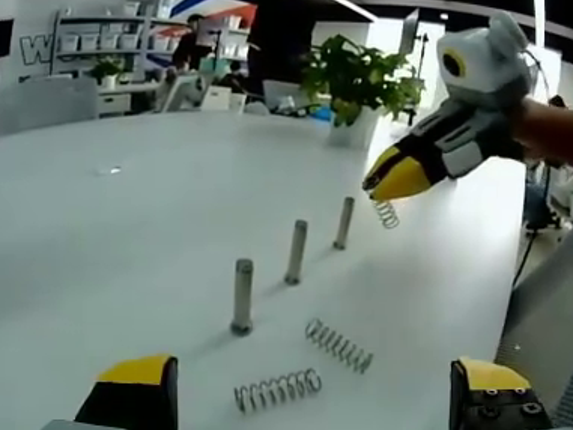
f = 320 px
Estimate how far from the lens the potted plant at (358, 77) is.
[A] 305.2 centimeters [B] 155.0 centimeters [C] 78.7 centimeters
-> [C]
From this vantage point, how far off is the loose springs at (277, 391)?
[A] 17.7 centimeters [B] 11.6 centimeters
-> [A]
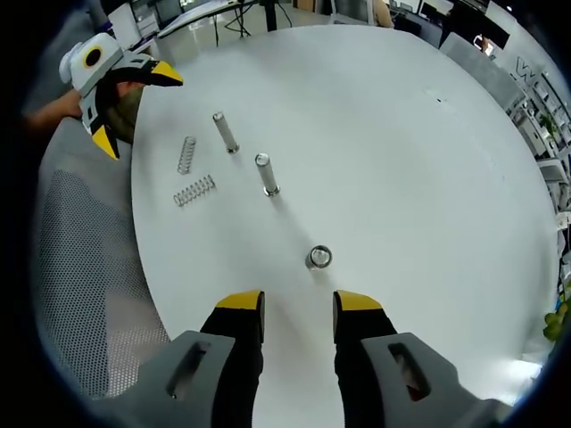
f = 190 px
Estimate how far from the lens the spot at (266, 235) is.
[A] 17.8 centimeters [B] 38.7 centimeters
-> [A]
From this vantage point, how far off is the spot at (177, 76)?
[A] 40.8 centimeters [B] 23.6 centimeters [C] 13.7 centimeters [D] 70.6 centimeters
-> [C]
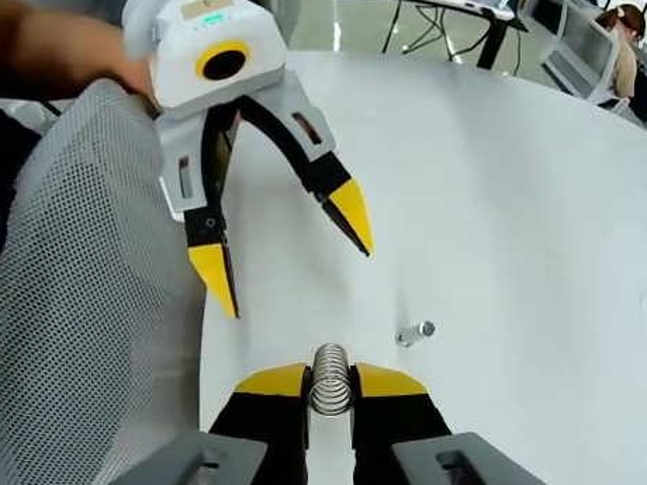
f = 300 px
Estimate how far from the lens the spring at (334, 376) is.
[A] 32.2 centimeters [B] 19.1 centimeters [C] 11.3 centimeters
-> [C]
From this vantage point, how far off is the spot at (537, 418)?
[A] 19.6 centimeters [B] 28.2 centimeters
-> [A]
